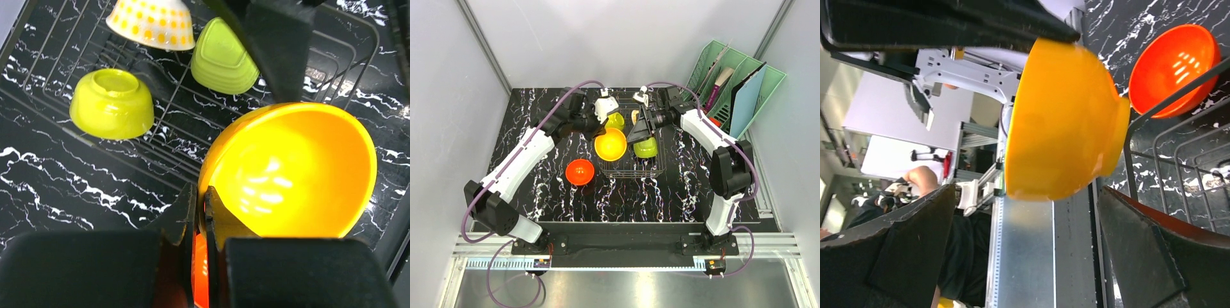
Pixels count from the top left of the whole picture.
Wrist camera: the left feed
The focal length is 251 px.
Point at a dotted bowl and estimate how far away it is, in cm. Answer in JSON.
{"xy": [151, 22], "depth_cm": 29.3}
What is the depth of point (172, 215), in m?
0.093
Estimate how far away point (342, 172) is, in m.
0.166
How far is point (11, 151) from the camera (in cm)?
43.2
